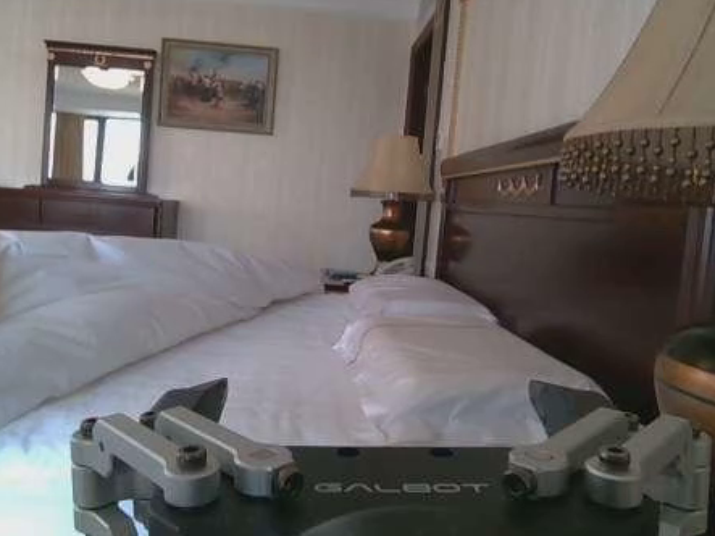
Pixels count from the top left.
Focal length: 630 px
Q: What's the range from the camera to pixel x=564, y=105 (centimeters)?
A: Roughly 164 cm.
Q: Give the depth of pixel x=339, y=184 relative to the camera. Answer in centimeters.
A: The depth is 446 cm.
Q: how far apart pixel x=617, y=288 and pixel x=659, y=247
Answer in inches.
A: Best guess: 6 in.
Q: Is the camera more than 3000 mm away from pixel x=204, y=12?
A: yes
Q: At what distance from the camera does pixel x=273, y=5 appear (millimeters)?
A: 4291 mm from the camera.
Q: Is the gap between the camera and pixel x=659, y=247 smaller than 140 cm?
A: yes
